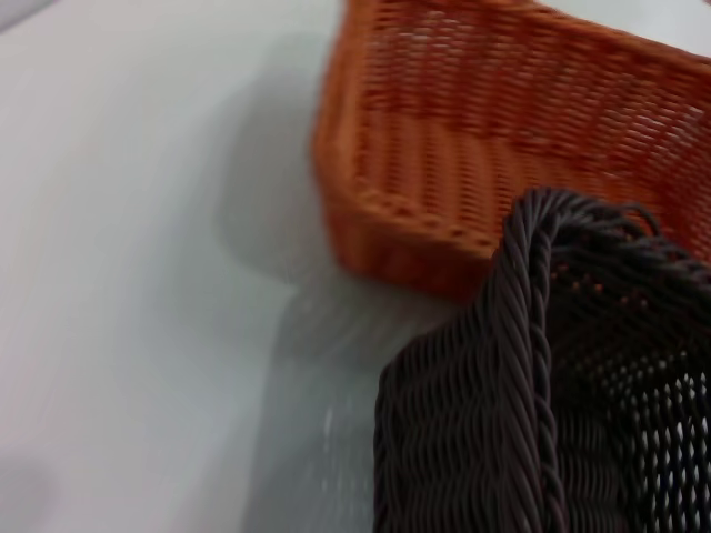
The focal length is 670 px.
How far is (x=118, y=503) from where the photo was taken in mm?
306

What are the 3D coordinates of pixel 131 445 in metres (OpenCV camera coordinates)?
(-0.102, 0.084, 0.322)

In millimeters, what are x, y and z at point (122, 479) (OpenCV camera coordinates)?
(-103, 96, 313)

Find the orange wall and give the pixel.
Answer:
[444,154]

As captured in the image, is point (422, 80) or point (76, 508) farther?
point (422, 80)

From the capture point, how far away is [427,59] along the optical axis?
46.8cm

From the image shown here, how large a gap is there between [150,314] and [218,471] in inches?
3.60

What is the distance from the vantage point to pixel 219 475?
0.325m

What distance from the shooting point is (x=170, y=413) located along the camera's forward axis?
1.099 feet

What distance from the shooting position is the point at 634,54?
0.462 metres

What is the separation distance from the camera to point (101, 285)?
364 mm

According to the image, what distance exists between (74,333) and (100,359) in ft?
0.063

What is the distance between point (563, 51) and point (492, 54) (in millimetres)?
47

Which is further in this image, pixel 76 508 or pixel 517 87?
pixel 517 87

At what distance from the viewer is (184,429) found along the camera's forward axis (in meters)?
0.333

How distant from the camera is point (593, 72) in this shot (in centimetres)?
47.2
